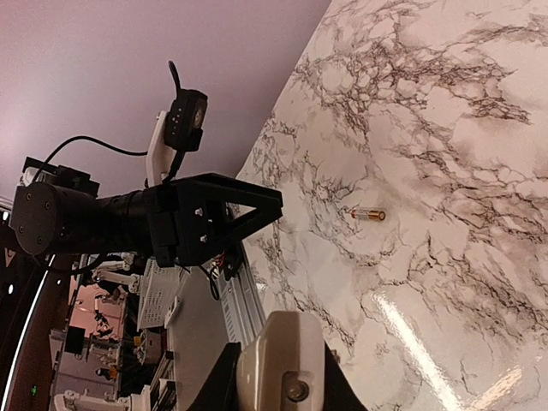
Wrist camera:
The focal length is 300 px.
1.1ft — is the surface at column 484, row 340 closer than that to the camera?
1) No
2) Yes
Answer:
2
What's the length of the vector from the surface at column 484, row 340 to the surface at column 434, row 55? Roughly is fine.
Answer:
1ft.
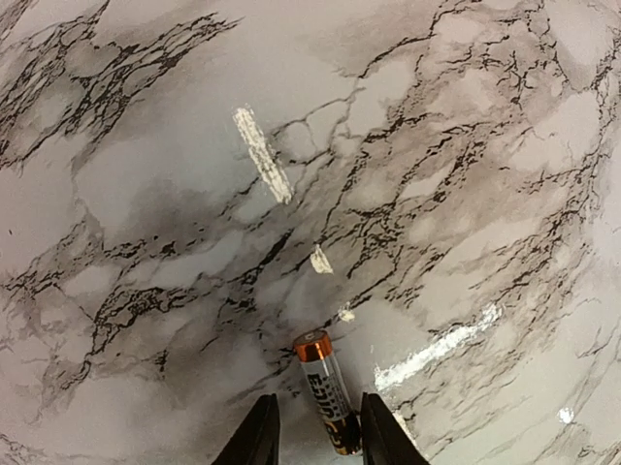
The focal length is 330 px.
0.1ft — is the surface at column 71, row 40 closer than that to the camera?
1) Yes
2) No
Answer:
2
